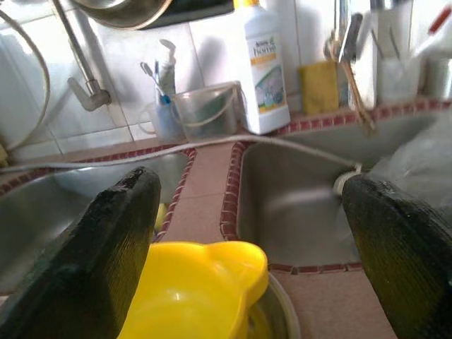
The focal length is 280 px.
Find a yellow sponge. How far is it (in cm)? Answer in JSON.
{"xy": [318, 77], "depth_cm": 51.7}
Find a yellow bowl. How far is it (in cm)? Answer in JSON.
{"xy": [198, 289], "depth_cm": 17.3}
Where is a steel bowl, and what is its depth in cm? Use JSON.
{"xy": [120, 14], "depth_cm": 46.7}
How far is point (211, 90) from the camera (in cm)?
47.2
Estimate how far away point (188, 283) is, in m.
0.18
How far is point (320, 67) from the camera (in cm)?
51.1
